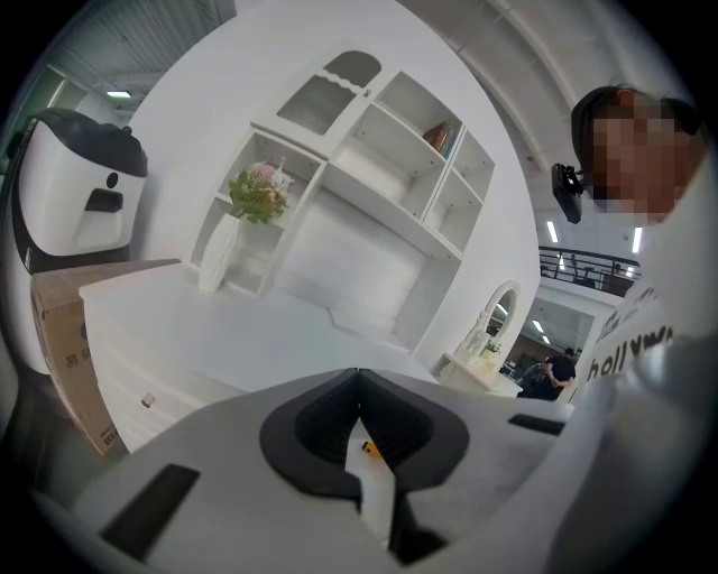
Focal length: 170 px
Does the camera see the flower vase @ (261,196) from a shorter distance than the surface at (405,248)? yep
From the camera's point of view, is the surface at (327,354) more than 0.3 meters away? yep
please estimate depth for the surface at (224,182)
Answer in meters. The depth is 0.404 meters.
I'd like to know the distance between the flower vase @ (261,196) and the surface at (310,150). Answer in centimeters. Looks like 23.6 centimeters.
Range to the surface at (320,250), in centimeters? Looks like 77.2 centimeters.
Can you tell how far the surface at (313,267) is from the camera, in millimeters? Somewhere near 780 millimeters.
